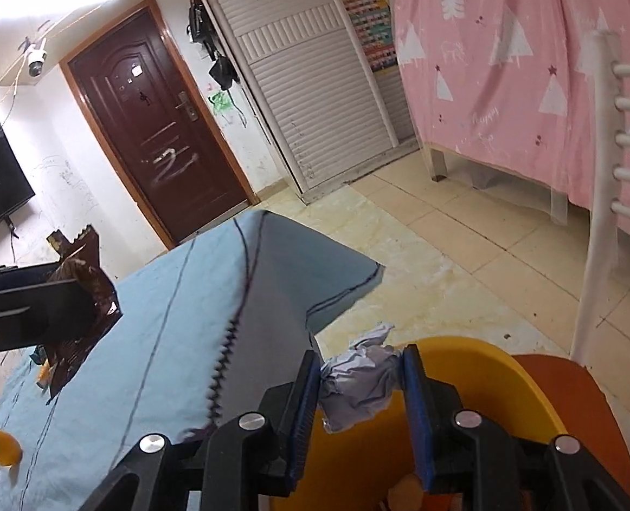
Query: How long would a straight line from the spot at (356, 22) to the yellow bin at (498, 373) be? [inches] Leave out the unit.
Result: 90.7
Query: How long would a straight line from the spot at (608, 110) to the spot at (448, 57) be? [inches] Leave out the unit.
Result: 49.3
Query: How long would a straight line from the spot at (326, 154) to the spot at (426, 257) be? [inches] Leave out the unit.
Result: 45.3
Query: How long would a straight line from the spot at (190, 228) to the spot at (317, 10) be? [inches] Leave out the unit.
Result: 78.4
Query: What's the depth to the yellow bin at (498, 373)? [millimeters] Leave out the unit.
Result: 221
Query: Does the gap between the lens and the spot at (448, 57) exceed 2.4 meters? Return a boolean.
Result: false
